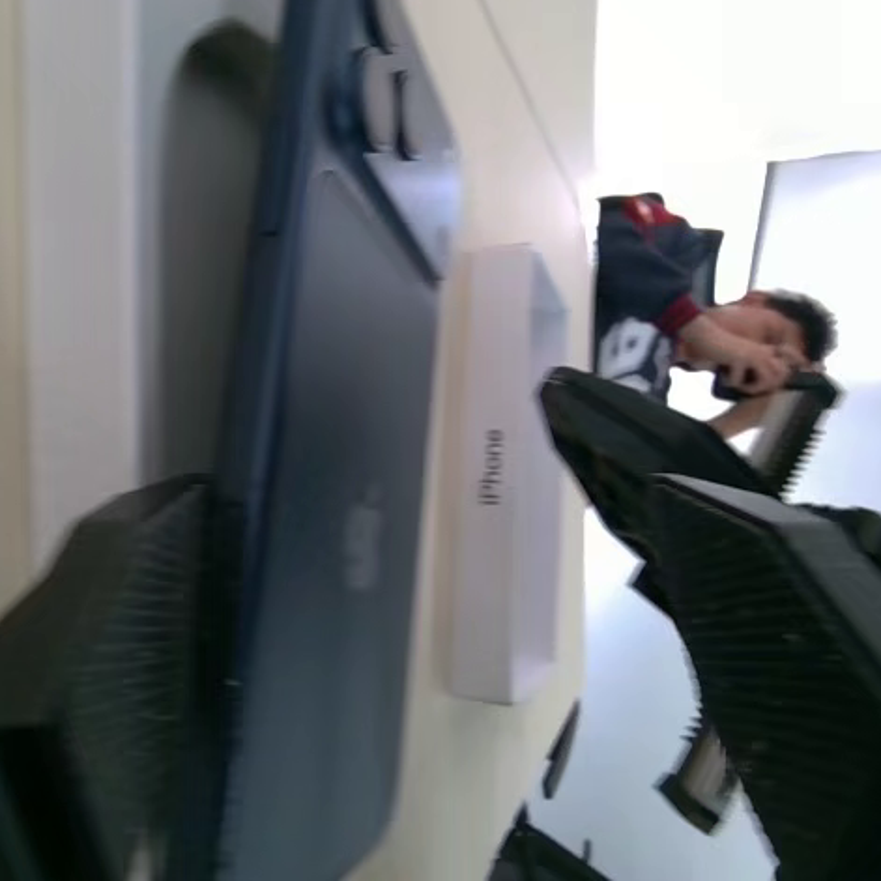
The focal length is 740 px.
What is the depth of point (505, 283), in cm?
34.1
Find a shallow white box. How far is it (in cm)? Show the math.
Pixel: (509, 470)
Edge pixels: (500, 702), (514, 246)
Size in the image = √((514 − 500)² + (702 − 246)²) = 456 px
True size ≈ 20.8 cm
Depth = focal length × true size / size in the image = 740 × 20.8 / 456 = 33.8 cm
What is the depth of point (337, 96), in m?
0.118
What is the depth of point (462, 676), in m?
0.335
